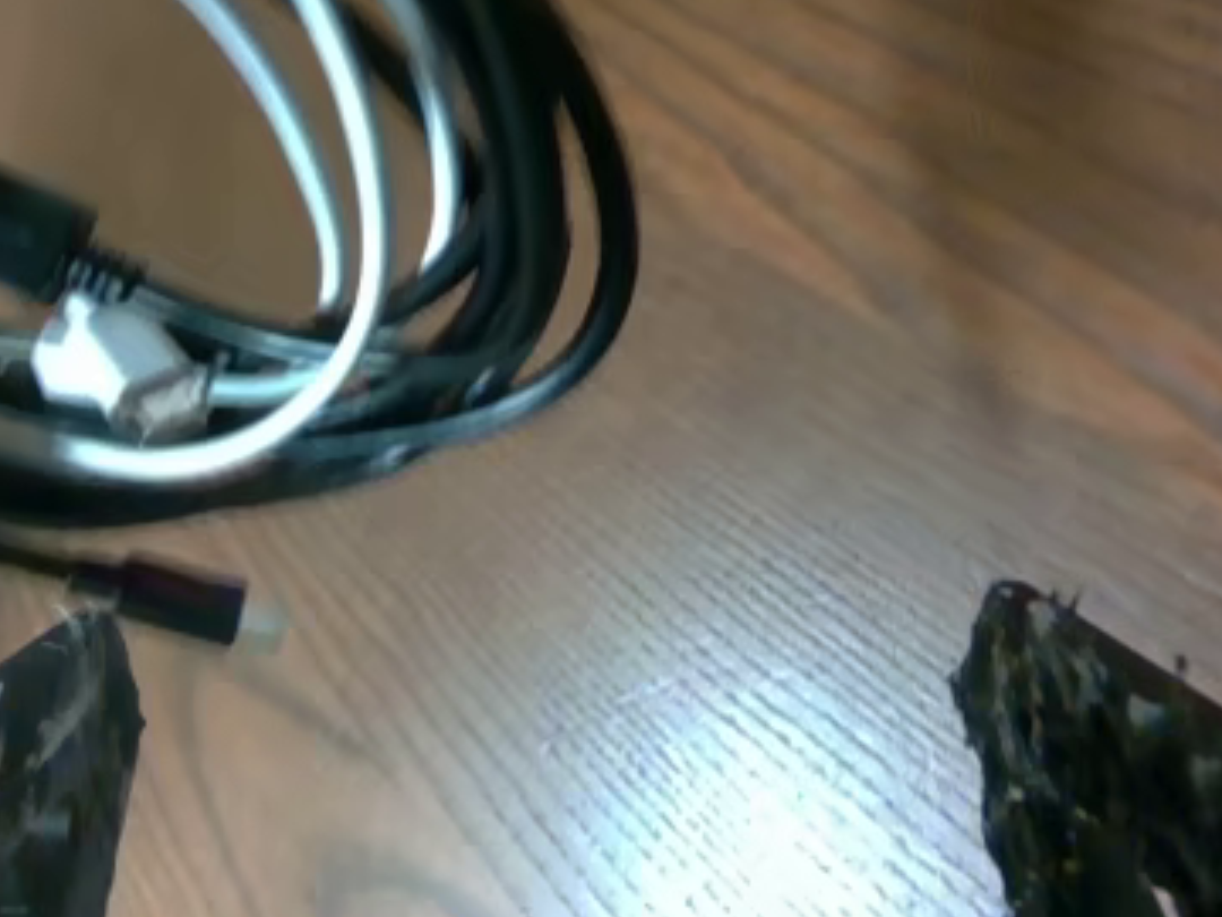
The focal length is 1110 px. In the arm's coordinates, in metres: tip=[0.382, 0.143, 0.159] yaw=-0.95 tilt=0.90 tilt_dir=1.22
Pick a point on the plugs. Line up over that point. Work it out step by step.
Plugs: pixel (110, 368)
Going straight down, the gripper lands at: (1000, 663)
Error right in the picture: about -0.065 m
Error up in the picture: about 0.038 m
Picture right, in the arm's axes = (cos(yaw), sin(yaw)) = (cos(-0.95), sin(-0.95)) = (0.582, -0.813)
Picture up, in the arm's axes = (-sin(yaw), cos(yaw)) = (0.813, 0.582)
Move = error right * picture right + error up * picture up = -0.065 * (0.582, -0.813) + 0.038 * (0.813, 0.582) = (-0.007, 0.075) m
Target = tip + move = (0.382, 0.143) + (-0.007, 0.075) = (0.375, 0.218) m
Length of the move = sqrt((-0.007)^2 + 0.075^2) = 0.075 m
Lined up before moving (within 0.02 m)? 0.075 >= 0.02, so no
